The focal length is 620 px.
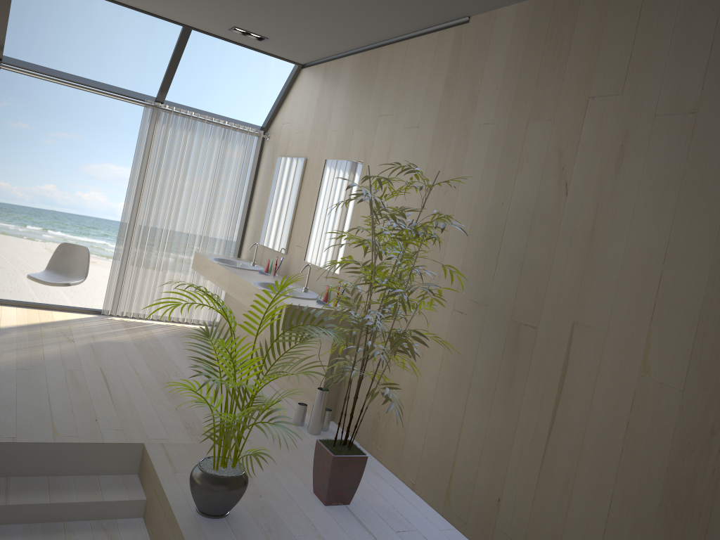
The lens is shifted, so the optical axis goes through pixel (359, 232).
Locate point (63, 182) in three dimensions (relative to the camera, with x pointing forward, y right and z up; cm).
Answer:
(1494, -712, 121)

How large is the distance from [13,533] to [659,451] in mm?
2726

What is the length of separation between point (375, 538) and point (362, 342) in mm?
1500

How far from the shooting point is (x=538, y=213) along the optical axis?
301 cm

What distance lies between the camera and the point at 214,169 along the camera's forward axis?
622cm

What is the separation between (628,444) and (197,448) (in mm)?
2208

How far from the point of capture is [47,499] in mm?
2904

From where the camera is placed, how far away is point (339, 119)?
5.08 meters

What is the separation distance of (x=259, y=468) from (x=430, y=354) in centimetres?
111

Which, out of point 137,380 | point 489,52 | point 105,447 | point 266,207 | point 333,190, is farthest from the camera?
point 266,207

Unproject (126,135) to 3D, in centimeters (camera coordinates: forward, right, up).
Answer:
(1538, -576, 240)

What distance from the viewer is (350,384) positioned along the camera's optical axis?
316 centimetres

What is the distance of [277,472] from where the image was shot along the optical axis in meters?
3.32

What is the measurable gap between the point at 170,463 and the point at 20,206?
532 inches

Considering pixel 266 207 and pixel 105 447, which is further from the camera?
pixel 266 207

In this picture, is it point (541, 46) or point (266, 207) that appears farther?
point (266, 207)

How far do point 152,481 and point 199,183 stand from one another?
3.59m

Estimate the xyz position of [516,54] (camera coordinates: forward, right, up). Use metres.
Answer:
(3.35, 0.84, 0.96)

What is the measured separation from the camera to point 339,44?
16.4 feet

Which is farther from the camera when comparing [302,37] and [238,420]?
[302,37]

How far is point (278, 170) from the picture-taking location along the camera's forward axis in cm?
599

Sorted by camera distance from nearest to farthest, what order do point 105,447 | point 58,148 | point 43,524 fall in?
point 43,524
point 105,447
point 58,148

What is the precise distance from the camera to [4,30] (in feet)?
16.9
